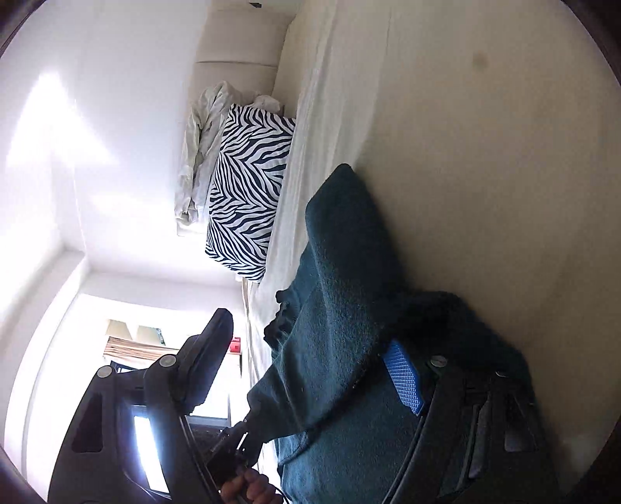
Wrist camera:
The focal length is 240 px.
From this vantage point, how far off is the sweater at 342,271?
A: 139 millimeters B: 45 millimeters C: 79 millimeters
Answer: A
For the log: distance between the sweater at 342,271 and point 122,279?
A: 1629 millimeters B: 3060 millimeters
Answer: B
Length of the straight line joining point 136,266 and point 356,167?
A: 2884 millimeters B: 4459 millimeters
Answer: A
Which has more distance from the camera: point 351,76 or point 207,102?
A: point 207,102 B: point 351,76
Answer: A
